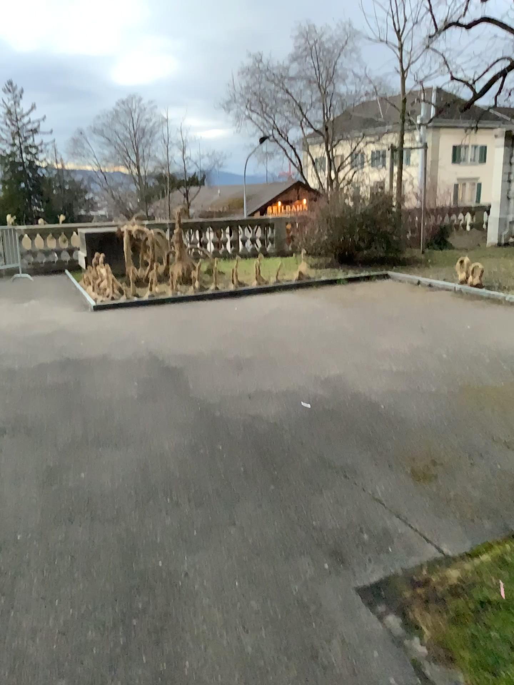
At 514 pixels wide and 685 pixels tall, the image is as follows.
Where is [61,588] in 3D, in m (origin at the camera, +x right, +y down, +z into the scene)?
(-0.76, 0.99, 2.23)

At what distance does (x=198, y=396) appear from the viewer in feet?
14.5

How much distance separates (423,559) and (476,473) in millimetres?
852

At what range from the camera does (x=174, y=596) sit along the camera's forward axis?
7.13 ft

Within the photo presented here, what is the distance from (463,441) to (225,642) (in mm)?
2062

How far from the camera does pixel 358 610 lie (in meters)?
2.10

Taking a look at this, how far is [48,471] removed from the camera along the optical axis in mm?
3213

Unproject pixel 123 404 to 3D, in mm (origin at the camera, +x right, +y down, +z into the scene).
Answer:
(-992, 517, 4258)

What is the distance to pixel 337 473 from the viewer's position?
311 centimetres

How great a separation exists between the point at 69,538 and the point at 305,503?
111 centimetres

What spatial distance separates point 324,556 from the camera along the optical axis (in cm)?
241

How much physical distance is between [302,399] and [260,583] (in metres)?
2.14

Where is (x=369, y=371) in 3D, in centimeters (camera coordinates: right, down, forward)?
(98, 32, 489)

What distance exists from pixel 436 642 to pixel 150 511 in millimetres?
1417

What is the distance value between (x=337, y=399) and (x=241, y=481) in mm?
1438

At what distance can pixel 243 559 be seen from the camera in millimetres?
2395

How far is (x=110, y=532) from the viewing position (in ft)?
8.51

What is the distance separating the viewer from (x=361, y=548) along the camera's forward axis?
2.46 m
